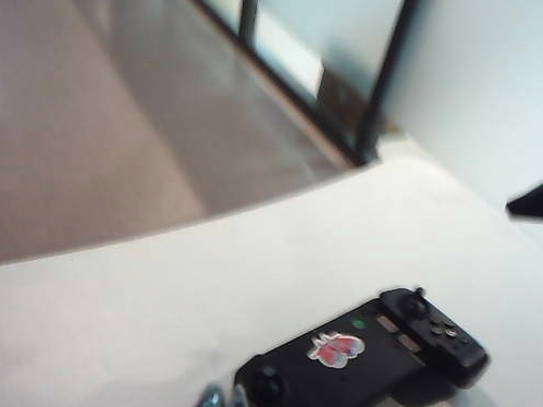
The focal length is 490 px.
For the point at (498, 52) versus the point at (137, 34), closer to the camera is the point at (498, 52).
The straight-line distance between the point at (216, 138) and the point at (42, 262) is one hundred sixty-six centimetres.
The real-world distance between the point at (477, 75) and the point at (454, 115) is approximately fifteen centimetres.
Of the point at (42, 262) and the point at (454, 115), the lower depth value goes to the point at (42, 262).
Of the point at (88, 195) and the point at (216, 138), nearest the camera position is the point at (88, 195).
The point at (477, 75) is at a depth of one hundred fifty-three centimetres.
